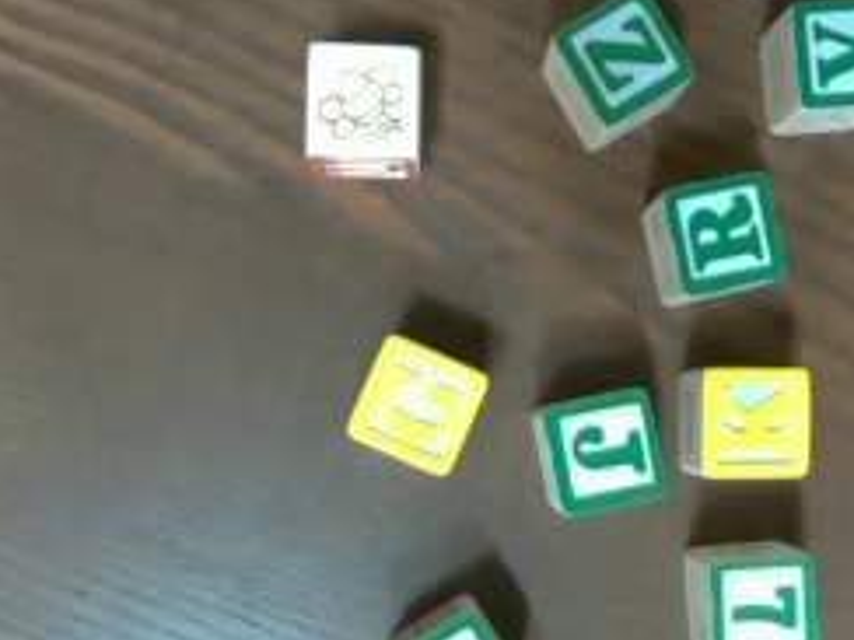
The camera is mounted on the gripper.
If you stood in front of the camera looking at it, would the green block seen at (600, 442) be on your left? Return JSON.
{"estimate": "yes"}
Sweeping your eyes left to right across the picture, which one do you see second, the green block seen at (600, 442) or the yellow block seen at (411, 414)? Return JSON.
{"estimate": "the green block"}
